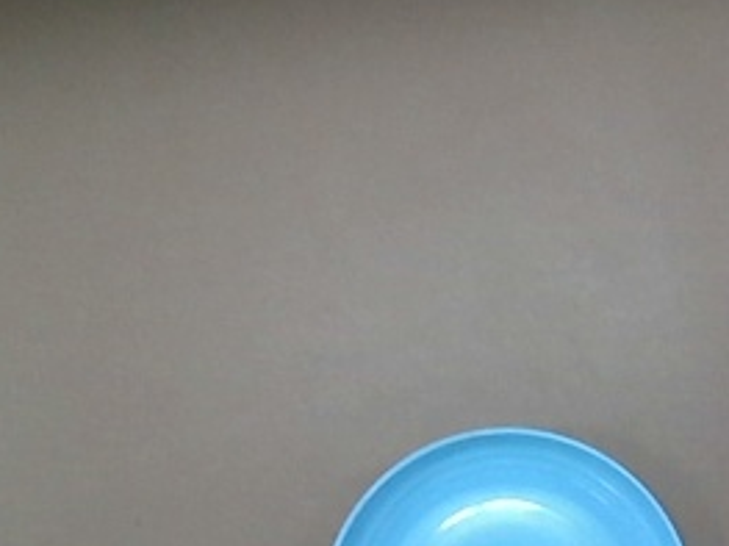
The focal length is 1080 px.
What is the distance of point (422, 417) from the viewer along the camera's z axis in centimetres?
59.3

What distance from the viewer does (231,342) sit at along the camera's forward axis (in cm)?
61.8

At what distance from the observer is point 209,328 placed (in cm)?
62.2

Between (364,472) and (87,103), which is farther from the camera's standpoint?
(87,103)

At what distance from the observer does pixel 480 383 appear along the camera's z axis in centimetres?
59.2

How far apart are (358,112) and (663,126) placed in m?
0.174

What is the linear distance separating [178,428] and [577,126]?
28.1 centimetres

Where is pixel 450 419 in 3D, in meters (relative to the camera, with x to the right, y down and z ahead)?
(0.048, 0.082, 0.591)

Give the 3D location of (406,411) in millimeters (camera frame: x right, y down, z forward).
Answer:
(24, 78, 596)

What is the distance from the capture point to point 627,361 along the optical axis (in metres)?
0.581

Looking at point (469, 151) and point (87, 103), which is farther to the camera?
point (87, 103)

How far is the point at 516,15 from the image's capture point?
0.628m

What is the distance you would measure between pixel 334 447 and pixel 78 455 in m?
0.144

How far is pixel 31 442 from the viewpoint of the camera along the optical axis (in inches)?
24.63

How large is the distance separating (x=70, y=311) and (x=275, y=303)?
117 millimetres

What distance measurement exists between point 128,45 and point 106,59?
0.015 m

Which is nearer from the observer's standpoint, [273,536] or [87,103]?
[273,536]

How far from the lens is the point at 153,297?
630mm

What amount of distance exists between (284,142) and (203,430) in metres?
0.170

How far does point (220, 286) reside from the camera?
626 mm

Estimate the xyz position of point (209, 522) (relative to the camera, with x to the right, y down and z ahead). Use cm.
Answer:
(-8.5, 13.9, 60.1)
